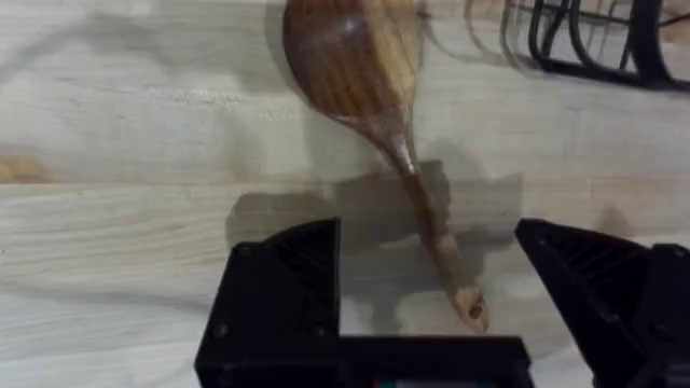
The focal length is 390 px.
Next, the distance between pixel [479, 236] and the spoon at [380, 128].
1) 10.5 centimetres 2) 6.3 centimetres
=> 1
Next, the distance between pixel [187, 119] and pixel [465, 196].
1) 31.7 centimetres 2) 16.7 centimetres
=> 2
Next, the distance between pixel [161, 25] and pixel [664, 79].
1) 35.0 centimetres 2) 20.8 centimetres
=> 2
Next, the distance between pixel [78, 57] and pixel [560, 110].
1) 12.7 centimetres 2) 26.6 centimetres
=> 2
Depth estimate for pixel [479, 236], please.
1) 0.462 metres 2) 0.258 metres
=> 2
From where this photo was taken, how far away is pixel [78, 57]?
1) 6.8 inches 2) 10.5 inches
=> 1
